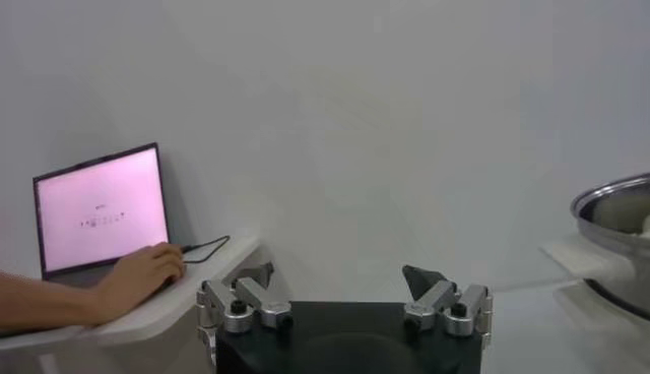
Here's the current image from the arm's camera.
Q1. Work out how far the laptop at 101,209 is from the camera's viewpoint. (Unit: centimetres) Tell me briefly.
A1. About 74.1 centimetres from the camera.

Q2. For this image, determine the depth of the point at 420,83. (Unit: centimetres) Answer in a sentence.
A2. I'd say 61.1 centimetres.

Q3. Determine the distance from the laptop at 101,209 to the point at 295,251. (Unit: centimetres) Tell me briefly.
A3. Best guess: 44.7 centimetres.

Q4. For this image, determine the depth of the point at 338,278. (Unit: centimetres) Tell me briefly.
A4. 70.1 centimetres.

